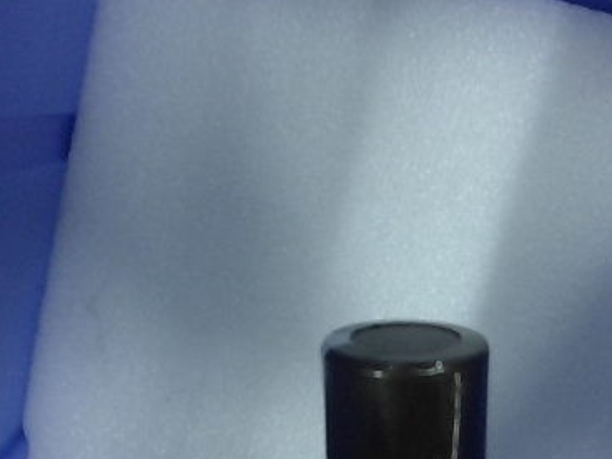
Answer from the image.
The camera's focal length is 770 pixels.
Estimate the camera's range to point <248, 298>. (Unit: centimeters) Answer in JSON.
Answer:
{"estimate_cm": 23.3}
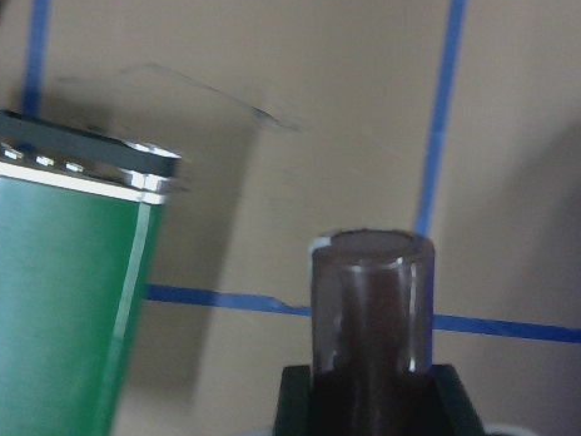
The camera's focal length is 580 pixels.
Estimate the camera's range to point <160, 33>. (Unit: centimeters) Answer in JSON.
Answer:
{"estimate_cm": 33.4}
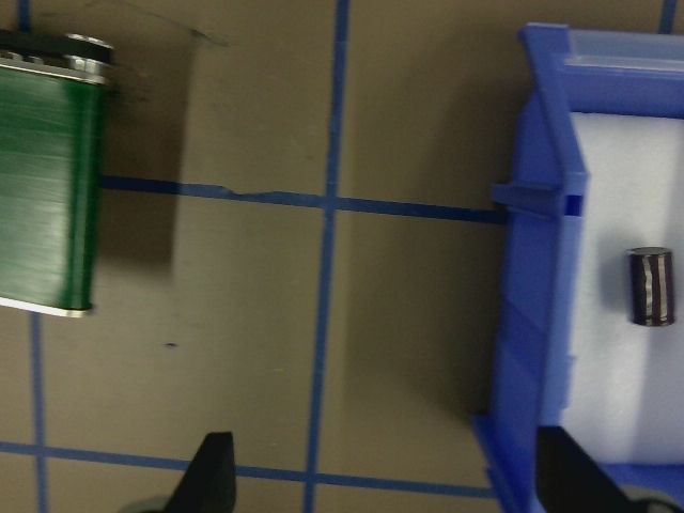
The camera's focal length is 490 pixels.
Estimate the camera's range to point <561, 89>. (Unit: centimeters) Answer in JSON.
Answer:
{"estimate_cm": 28.8}
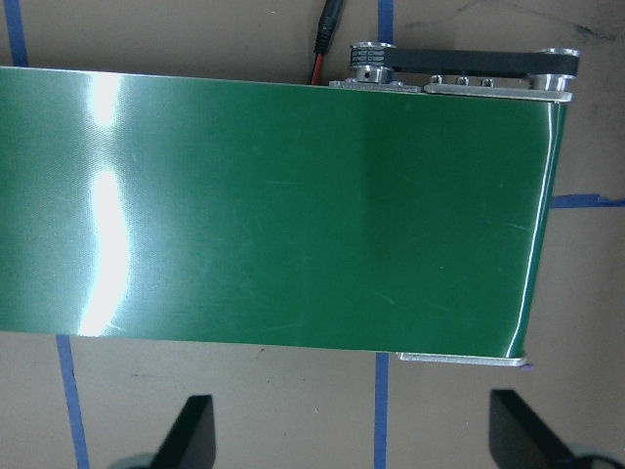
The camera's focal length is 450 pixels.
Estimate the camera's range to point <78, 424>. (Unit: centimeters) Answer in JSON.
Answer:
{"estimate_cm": 36.2}
